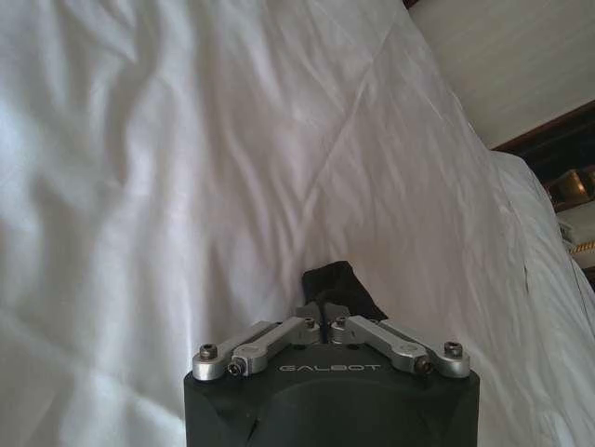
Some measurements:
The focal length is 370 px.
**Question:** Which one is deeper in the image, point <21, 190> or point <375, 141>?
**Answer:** point <375, 141>

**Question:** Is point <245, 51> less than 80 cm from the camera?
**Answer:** Yes

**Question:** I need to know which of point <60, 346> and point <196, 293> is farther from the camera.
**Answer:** point <196, 293>

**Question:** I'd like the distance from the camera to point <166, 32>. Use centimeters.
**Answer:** 31.3

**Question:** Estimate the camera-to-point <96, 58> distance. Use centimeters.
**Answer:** 24.9

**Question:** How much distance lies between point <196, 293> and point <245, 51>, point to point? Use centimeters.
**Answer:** 28.4

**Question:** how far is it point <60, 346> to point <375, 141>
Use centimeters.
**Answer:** 48.8

